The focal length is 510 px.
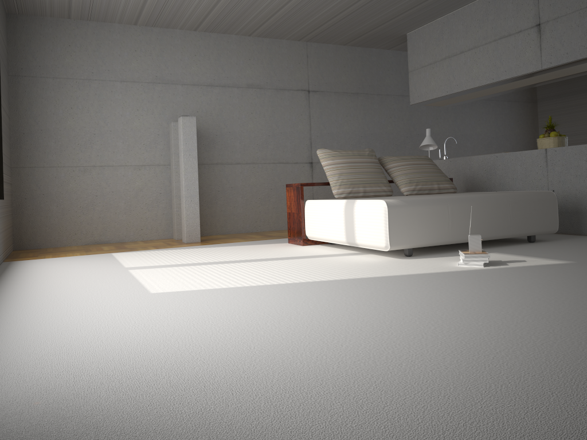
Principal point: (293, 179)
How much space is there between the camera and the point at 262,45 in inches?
324

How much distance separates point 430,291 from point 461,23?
5358 mm

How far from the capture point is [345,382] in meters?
1.65

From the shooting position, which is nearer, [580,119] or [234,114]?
[234,114]

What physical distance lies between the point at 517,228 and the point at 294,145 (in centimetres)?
420

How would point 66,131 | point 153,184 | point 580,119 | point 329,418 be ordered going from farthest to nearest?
point 580,119
point 153,184
point 66,131
point 329,418

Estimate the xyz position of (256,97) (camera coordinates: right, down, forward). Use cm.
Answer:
(-60, -132, 816)

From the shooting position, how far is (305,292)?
10.3 ft

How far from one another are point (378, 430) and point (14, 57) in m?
7.06

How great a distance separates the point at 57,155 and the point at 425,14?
18.4ft

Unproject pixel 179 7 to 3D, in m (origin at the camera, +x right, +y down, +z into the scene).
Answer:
(-1.52, -2.30, 6.78)

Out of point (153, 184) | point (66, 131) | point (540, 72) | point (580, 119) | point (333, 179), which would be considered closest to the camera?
point (333, 179)

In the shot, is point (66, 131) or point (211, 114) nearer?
point (66, 131)

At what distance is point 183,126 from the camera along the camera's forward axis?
6683 millimetres

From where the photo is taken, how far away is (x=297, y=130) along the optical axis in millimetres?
8444

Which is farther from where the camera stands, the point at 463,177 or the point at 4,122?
the point at 463,177

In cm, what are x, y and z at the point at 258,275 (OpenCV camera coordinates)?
(-27, 73, 383)

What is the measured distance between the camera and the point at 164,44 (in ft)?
24.9

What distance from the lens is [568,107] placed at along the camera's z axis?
10.2m

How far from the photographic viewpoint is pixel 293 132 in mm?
8416

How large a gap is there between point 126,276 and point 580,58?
5.23 m

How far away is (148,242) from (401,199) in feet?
12.9

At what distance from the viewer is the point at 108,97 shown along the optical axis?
23.7 feet
